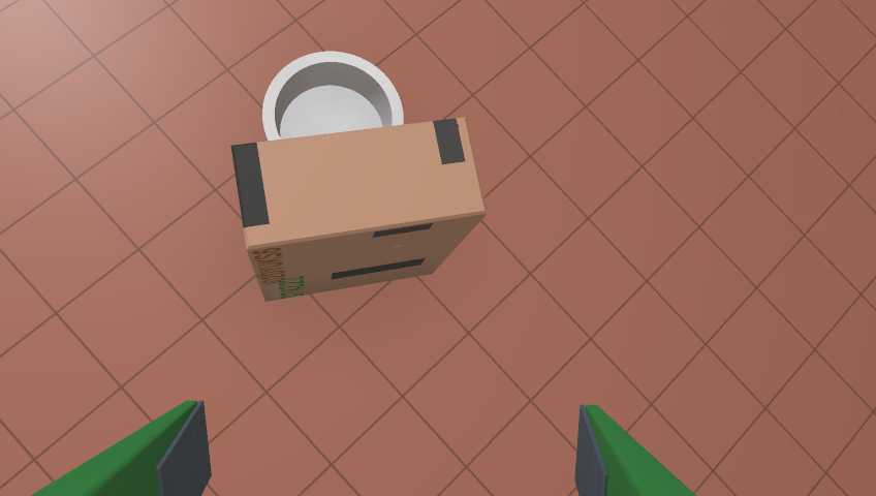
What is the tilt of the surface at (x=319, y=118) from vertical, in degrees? 90
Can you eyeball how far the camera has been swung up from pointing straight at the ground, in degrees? 16
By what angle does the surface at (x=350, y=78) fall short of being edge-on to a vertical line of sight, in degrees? 5
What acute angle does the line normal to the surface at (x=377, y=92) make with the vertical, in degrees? 86
